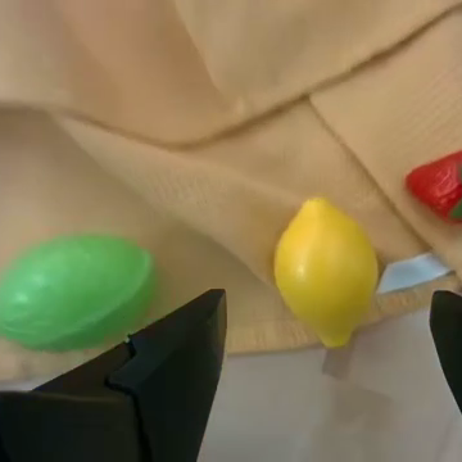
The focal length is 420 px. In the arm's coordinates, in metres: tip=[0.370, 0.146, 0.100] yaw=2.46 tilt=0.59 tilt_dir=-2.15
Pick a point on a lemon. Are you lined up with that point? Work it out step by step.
Lemon: pixel (325, 267)
Where the gripper would land: (328, 319)
Offset right in the picture ~ -0.001 m
Offset up in the picture ~ 0.020 m
Picture right, in the arm's axes = (cos(yaw), sin(yaw)) = (cos(2.46), sin(2.46)) = (-0.777, 0.630)
Picture up, in the arm's axes = (-sin(yaw), cos(yaw)) = (-0.630, -0.777)
Move = offset right * picture right + offset up * picture up = -0.001 * (-0.777, 0.630) + 0.020 * (-0.630, -0.777) = (-0.012, -0.016) m
New position = tip + move = (0.370, 0.146) + (-0.012, -0.016) = (0.358, 0.130) m
Length of the move = sqrt((-0.012)**2 + (-0.016)**2) = 0.02000 m
Lined up (within 0.02 m)? 0.02000 >= 0.02, so no
